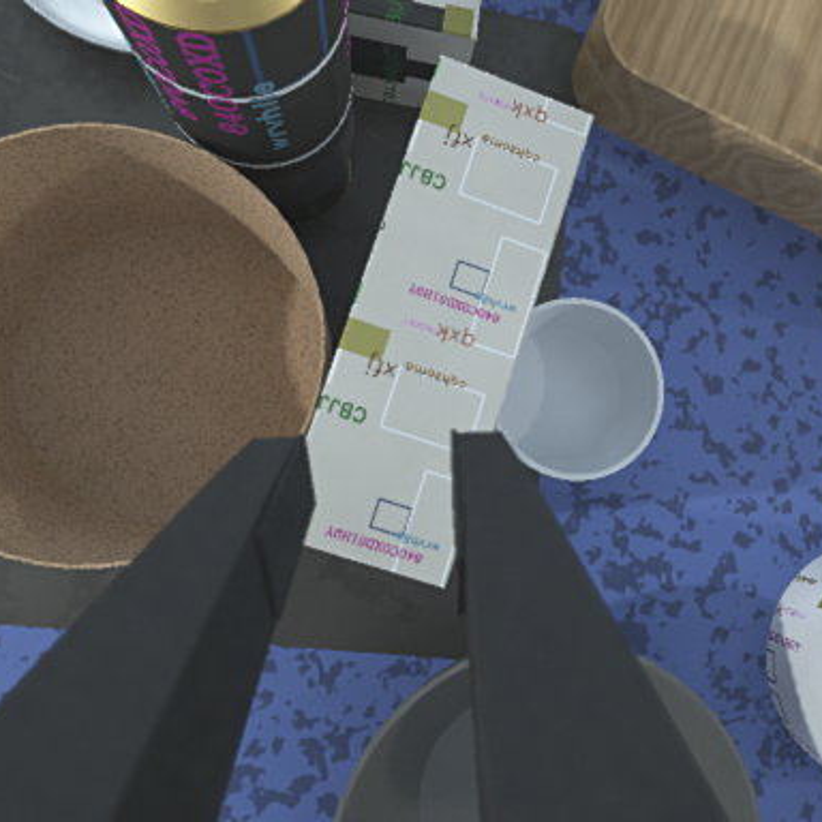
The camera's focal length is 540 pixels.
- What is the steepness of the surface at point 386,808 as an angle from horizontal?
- 43 degrees.
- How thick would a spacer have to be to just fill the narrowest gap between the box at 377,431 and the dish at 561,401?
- 0.5 centimetres.
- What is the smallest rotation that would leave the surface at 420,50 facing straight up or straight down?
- 90 degrees.
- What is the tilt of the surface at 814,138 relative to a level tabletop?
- 0 degrees.
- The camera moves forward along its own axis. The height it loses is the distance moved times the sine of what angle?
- 85 degrees.
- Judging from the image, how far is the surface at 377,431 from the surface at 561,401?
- 12.8 centimetres.
